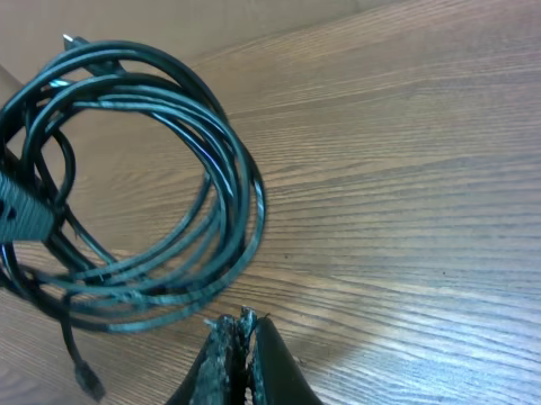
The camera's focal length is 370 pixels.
(1) Depth of the point at (123, 142) minus depth of the point at (232, 371)? I need it in cm.
Solution: 52.0 cm
(2) What's the camera depth reading for the point at (113, 20)? I need it in cm.
Solution: 62.2 cm
(3) Work out how far the point at (453, 306) is from the camera's viewpoint. I need it in cm.
Solution: 26.6 cm
(4) Compare the depth of the point at (213, 87) and the point at (348, 289). Which is farther?
Solution: The point at (213, 87)
